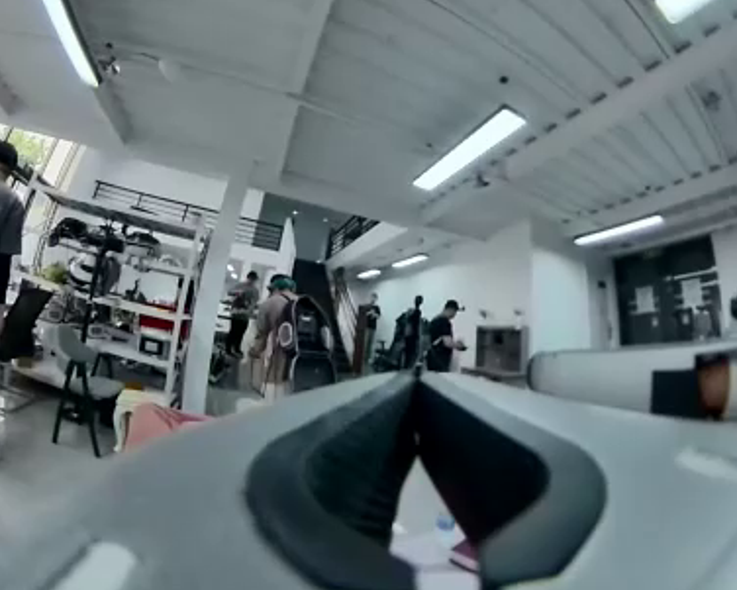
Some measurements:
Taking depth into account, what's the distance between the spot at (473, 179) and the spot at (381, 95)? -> roughly 5.0 feet
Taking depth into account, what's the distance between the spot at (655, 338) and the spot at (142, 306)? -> roughly 22.4 feet
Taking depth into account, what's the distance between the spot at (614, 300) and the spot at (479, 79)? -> roughly 15.3 feet
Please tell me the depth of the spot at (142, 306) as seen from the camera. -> It's roughly 8.0 feet from the lens.
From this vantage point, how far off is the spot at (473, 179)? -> Estimated at 9.9 feet.
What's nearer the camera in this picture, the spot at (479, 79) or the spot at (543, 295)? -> The spot at (479, 79).
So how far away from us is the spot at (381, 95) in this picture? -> It's about 6.5 feet away.
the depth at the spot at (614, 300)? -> Close to 13.9 feet.
